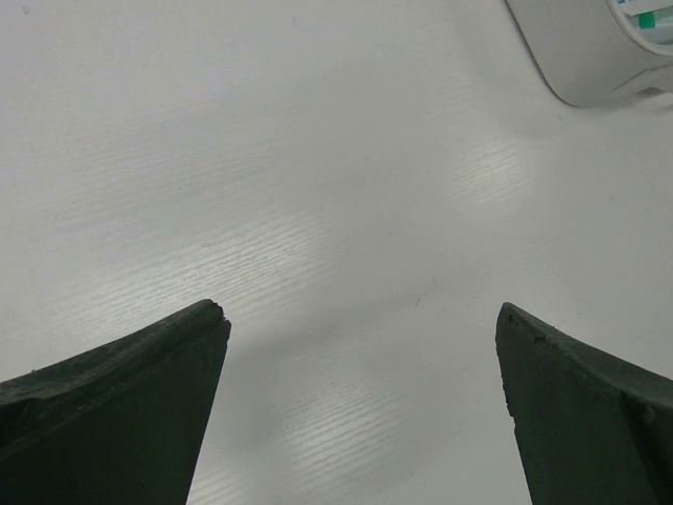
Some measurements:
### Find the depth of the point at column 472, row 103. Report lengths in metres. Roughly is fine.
Roughly 0.34 metres.

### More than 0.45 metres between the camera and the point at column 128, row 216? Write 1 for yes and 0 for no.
0

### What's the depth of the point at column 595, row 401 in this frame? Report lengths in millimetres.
Maybe 76 millimetres.

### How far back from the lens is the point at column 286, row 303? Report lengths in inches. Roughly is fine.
12 inches from the camera.

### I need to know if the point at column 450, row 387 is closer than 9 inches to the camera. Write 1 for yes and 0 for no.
0

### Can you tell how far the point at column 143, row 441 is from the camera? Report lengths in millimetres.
About 100 millimetres from the camera.

